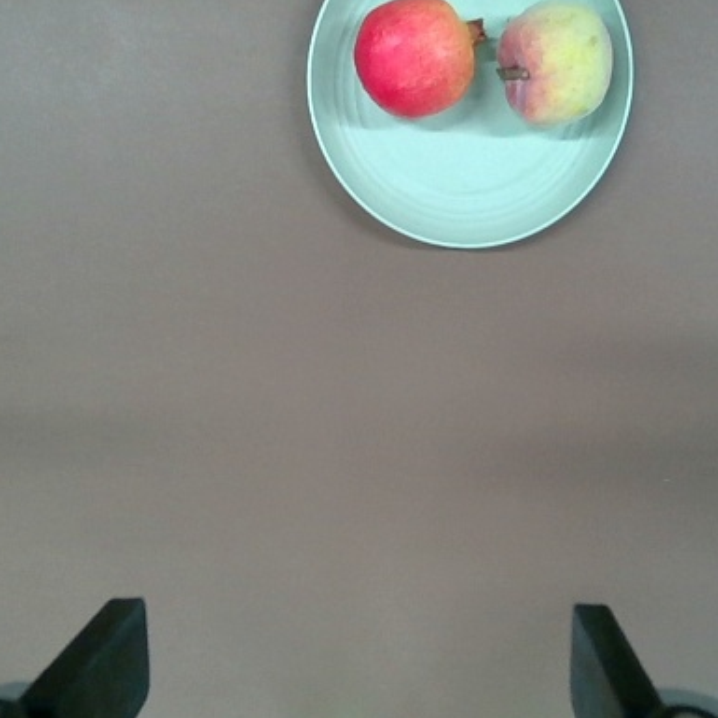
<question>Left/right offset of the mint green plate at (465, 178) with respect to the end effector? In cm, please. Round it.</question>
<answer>Right 5 centimetres</answer>
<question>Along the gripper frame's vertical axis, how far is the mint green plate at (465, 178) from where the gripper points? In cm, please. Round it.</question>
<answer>Up 15 centimetres</answer>
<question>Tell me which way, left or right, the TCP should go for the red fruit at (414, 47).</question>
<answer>Right</answer>
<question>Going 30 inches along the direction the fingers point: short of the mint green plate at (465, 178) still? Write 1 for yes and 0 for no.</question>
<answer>0</answer>
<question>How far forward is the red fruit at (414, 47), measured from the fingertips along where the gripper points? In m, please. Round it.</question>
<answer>0.31 metres</answer>
